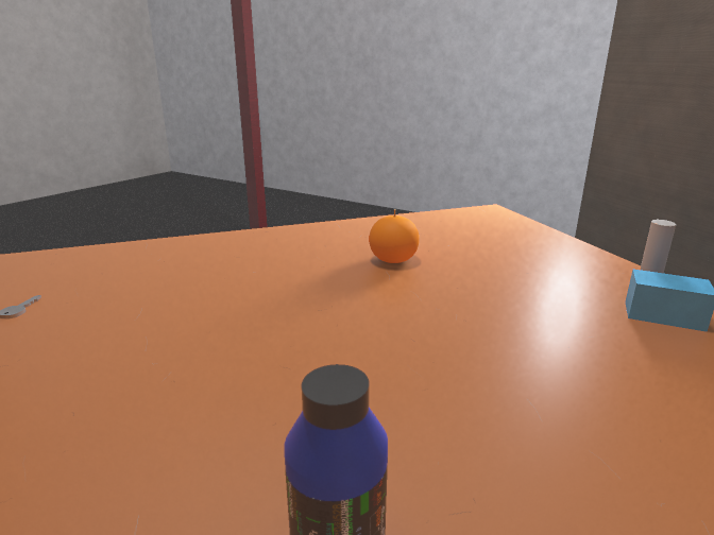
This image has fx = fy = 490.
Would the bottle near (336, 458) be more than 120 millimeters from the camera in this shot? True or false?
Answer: True.
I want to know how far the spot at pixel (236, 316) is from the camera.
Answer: Approx. 507 millimeters.
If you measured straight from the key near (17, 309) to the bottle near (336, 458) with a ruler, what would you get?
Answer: Approx. 447 millimeters.
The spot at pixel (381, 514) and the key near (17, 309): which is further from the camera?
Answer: The key near (17, 309).
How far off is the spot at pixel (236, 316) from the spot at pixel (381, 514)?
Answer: Approx. 309 millimeters.
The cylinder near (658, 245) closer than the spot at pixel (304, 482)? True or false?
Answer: False.
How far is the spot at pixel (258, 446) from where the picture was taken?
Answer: Approx. 338 millimeters.
